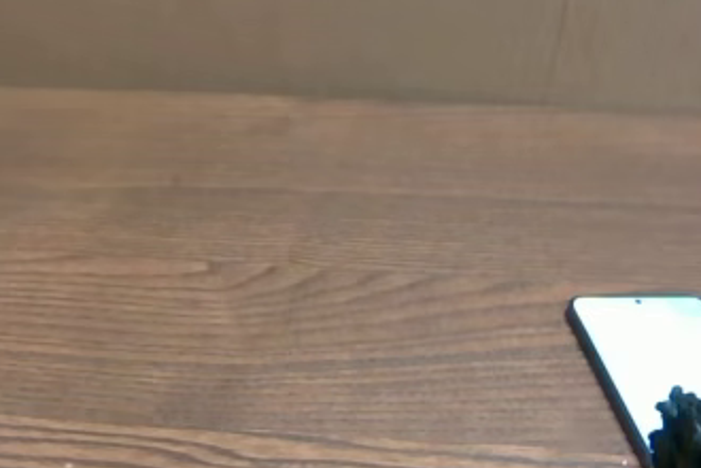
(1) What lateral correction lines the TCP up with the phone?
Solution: 18.2 centimeters right
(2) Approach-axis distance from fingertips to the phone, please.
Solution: Around 20.1 centimeters
